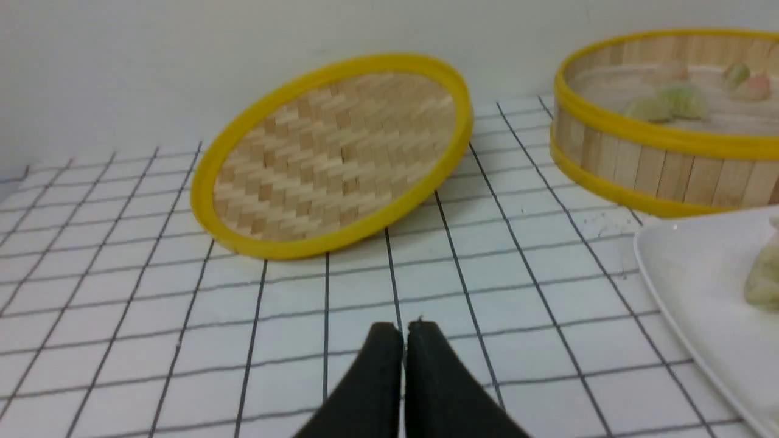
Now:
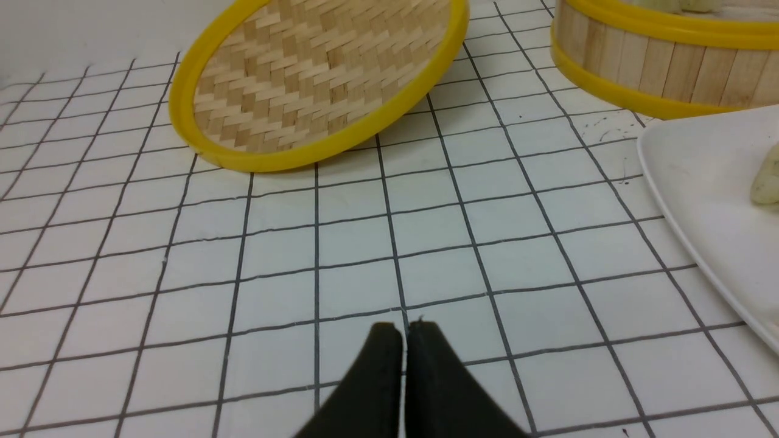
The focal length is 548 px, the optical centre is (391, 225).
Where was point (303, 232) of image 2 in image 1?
[313, 319]
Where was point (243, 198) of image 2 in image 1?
[256, 284]
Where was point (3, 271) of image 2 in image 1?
[20, 352]
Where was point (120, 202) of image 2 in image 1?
[137, 286]
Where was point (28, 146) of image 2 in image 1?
[52, 229]
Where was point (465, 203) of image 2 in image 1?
[470, 293]
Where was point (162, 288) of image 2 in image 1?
[174, 372]
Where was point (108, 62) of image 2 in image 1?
[134, 150]
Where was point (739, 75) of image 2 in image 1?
[726, 178]
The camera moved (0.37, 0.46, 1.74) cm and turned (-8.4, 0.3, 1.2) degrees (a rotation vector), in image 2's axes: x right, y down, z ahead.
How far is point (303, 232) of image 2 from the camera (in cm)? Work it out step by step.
In image 1: (313, 319)
Lens distortion: small
Corrected for the turn = (313, 319) rotated by (8.4, -0.3, -1.2) degrees = (312, 239)
Shift in x = 312 - 303 = 9 px, too small to triangulate
Depth ≈ 35.0 cm
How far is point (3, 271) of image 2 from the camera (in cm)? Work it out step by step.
In image 1: (20, 352)
Lens distortion: small
Corrected for the turn = (20, 352) rotated by (8.4, -0.3, -1.2) degrees = (27, 277)
Shift in x = 27 - 3 = 24 px
Pixels from centre = 27 - 391 = -364 px
Depth = (focal length * move right - pixels from centre * move ahead) / shift = (548 * 0.37 - (-364) * 1.74) / 24 = (202.76 - (-633.36)) / 24 = 836.12 / 24 = 34.8 cm
